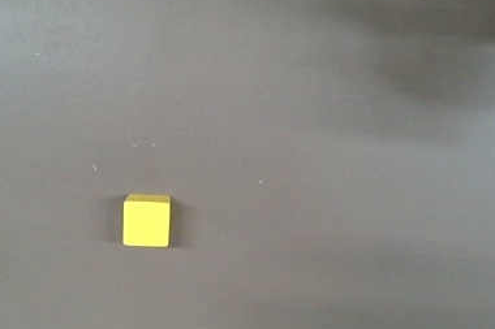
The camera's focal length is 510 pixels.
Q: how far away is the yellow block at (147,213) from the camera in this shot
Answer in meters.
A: That's 0.545m.
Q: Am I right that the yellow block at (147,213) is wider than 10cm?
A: no
